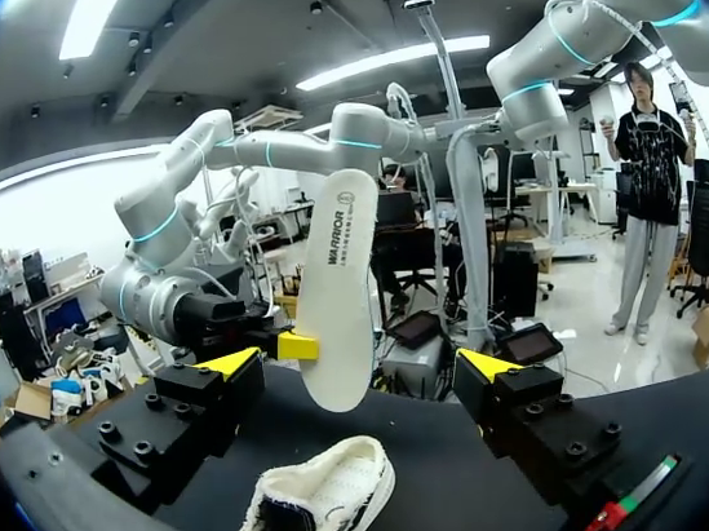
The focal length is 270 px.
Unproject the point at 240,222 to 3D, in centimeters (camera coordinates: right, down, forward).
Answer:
(-77.1, -28.5, 172.5)

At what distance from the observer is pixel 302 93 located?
456.8 centimetres

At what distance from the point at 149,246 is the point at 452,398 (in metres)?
1.228

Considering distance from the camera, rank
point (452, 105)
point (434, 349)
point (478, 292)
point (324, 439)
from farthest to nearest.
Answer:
point (434, 349) → point (478, 292) → point (452, 105) → point (324, 439)

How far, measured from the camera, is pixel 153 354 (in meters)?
1.819

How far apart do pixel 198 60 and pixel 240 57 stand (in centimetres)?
65.6

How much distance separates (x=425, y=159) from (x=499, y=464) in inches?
40.68

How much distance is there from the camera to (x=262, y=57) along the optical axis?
306.3 cm

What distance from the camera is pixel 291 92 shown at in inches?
176.15

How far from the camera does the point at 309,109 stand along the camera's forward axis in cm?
512.7

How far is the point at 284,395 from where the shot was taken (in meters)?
0.407

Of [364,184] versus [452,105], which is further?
[452,105]

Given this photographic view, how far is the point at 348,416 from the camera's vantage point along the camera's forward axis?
0.349 metres

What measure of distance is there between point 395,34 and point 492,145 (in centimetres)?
358.6

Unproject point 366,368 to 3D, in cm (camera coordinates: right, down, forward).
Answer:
(1.1, 9.9, 24.9)

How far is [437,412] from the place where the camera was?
0.322 meters

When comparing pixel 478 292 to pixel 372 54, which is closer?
pixel 478 292

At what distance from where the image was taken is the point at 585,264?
2.193 metres

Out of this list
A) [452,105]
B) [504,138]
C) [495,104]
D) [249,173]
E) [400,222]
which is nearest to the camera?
[504,138]

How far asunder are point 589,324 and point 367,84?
5016 millimetres

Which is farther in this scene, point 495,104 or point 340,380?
point 495,104

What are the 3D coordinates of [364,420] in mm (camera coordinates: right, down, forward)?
(13, 216, 337)

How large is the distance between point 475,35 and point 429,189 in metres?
2.519
